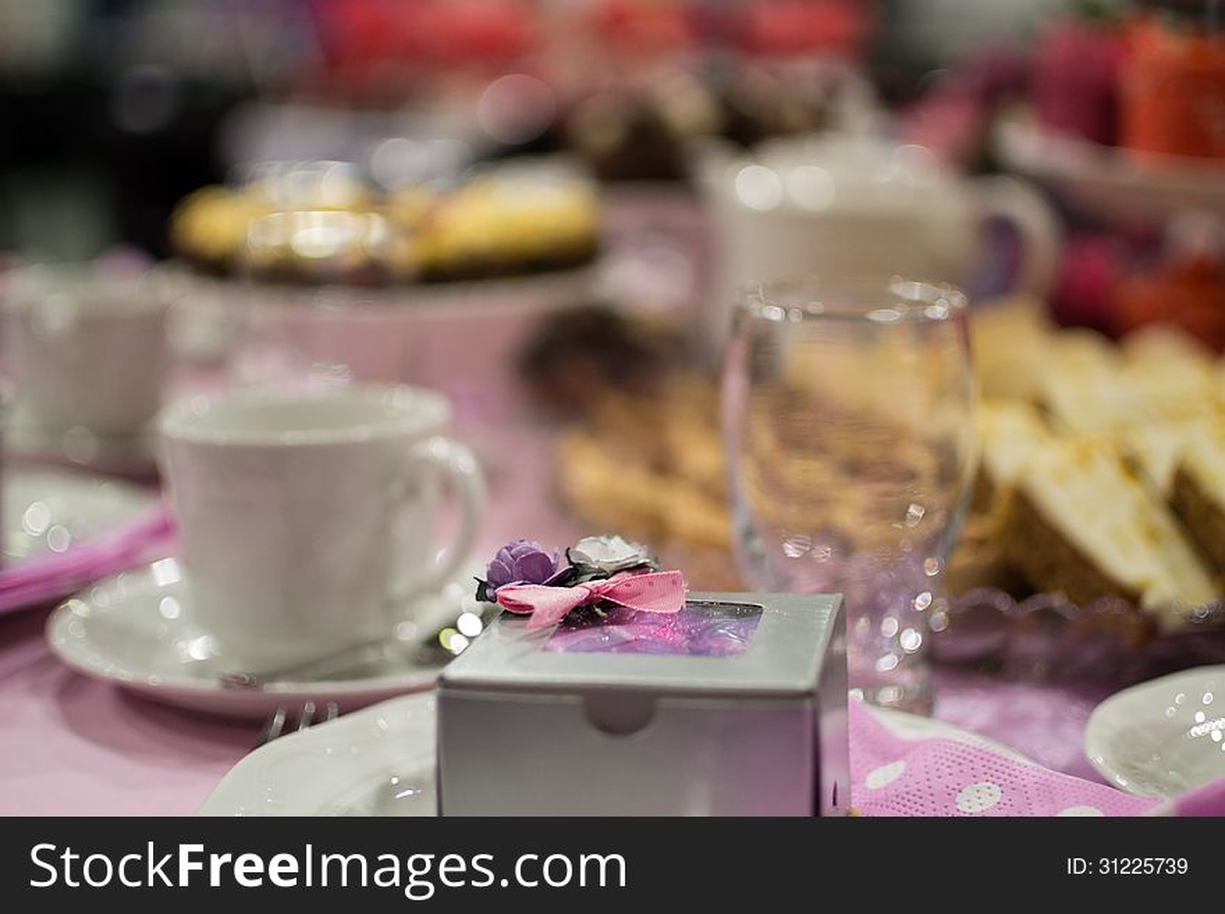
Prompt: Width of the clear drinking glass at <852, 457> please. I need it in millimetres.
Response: About 77 millimetres.

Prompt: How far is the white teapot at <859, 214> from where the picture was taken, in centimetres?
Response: About 119.4 centimetres.

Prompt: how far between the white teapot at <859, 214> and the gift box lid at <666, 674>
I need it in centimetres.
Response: About 61.0 centimetres.

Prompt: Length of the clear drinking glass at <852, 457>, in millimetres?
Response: About 134 millimetres.

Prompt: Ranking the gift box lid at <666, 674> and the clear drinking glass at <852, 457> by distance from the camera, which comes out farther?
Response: The clear drinking glass.

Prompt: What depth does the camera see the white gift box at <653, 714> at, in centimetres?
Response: About 62.0 centimetres.

